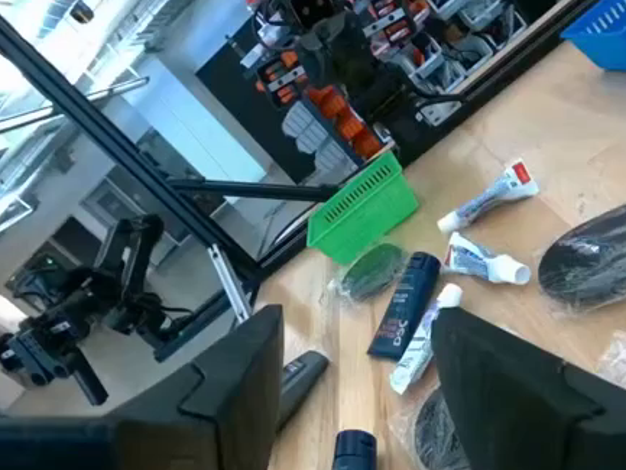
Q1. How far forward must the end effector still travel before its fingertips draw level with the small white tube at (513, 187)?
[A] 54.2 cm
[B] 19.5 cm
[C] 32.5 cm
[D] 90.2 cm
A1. C

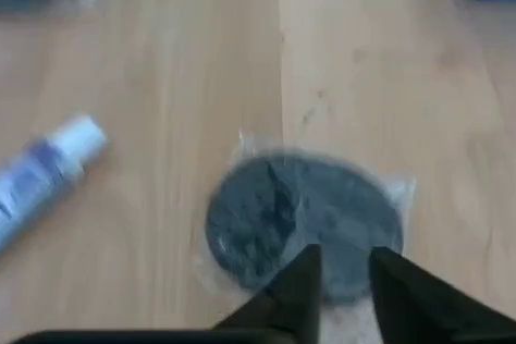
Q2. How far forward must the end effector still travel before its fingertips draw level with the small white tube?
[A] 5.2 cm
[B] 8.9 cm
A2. A

